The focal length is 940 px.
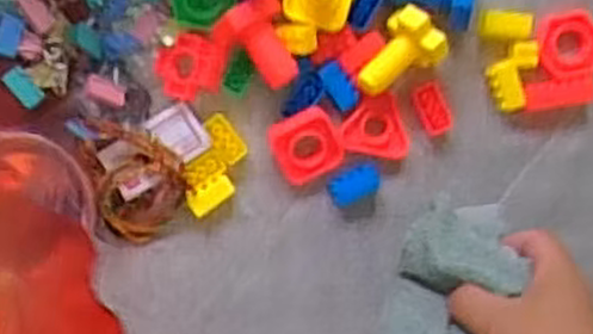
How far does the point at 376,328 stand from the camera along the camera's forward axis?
65.6 centimetres

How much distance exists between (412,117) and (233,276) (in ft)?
0.529

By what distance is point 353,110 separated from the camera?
63.4 centimetres

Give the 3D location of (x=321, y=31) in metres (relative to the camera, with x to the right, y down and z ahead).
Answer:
(0.015, -0.088, 0.618)

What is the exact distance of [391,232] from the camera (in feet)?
2.140

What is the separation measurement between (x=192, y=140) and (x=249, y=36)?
7.7 centimetres

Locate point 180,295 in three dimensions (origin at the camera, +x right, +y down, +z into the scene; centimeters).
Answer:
(-8.0, 8.8, 63.6)

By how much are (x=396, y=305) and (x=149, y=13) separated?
0.261 m

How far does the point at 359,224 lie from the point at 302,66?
0.117 meters

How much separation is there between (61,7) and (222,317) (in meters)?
0.233

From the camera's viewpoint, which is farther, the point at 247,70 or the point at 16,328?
the point at 247,70

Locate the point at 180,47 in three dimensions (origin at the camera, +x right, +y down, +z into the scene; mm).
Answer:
(-75, -78, 607)

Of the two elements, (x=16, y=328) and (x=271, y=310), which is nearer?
(x=16, y=328)

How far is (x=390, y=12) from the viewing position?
2.028ft

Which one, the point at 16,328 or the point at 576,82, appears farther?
the point at 576,82

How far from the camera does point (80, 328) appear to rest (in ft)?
1.623

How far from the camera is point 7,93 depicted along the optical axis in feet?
1.925

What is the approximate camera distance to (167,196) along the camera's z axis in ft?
2.037

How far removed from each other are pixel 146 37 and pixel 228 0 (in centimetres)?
6.5

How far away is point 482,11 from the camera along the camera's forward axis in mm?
651

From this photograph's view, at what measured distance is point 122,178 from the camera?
2.000 feet
